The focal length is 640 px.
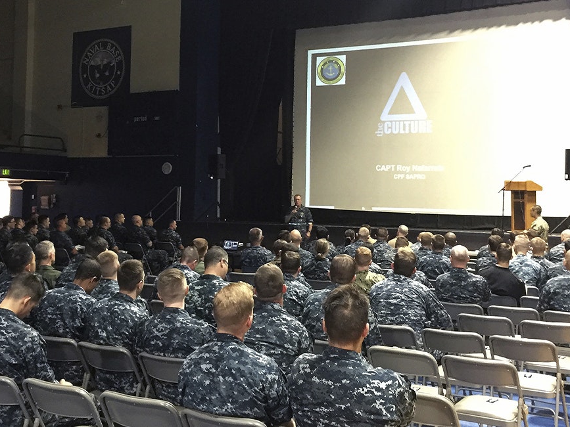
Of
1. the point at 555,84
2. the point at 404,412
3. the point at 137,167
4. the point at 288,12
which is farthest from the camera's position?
the point at 137,167

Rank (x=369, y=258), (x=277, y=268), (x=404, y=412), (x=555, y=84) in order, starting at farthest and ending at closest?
(x=555, y=84) > (x=369, y=258) > (x=277, y=268) > (x=404, y=412)

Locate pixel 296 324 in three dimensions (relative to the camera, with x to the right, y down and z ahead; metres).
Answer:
(0.07, 0.65, 3.81)

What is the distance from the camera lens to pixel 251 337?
377 cm

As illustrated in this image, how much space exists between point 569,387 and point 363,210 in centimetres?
810

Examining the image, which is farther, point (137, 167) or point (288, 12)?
point (137, 167)

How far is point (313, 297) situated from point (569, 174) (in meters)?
7.29

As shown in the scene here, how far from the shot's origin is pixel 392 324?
5020 mm

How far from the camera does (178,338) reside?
393cm

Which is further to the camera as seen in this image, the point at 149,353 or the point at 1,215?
the point at 1,215

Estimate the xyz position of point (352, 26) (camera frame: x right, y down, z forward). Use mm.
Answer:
(1450, -4004, 13765)

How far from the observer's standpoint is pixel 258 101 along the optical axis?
50.2ft

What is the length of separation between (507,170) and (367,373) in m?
10.0

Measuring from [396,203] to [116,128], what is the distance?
8.00 m

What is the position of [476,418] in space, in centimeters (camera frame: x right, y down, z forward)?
(113, 121, 377)

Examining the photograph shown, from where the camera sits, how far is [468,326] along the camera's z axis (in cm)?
518

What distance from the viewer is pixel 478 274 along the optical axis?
6.50m

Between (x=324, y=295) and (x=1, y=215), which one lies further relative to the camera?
(x=1, y=215)

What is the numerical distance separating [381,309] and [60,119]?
1544 centimetres

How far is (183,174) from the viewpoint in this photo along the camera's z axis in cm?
1574

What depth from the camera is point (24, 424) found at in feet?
11.4

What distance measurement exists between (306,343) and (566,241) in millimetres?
4869

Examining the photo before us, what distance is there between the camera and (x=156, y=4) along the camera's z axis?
1678 cm
